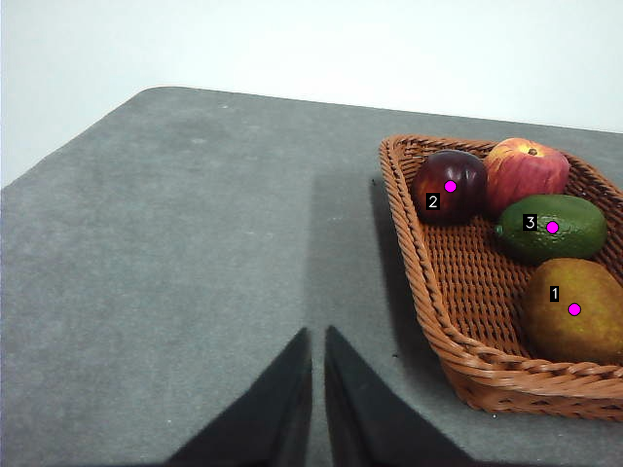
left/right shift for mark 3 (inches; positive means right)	6.6
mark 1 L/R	right
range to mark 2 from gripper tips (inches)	10.6
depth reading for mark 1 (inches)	9.5
